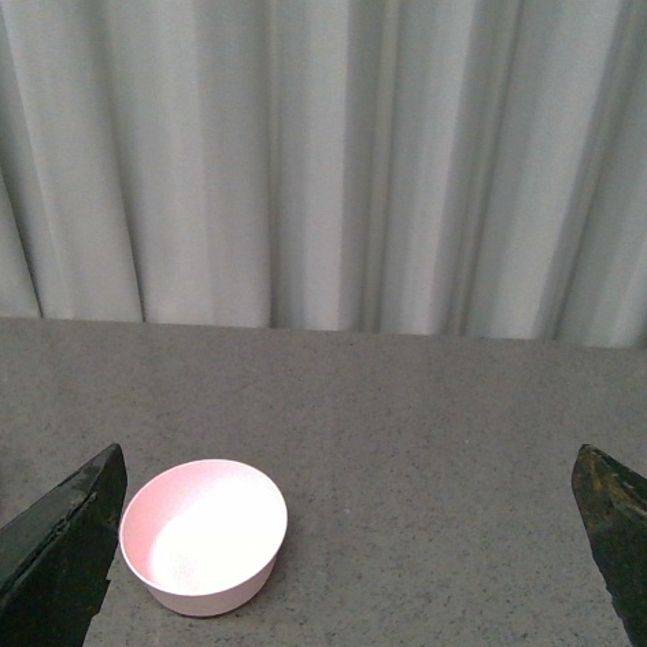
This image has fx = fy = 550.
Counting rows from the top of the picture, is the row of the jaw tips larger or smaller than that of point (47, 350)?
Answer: Larger.
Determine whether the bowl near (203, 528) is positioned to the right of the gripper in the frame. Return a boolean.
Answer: False
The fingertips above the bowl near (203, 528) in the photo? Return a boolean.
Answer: True.
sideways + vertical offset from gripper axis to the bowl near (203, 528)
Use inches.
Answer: Left 3.3in, down 11.5in.
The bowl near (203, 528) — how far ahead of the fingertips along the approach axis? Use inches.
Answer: ~9.1in.
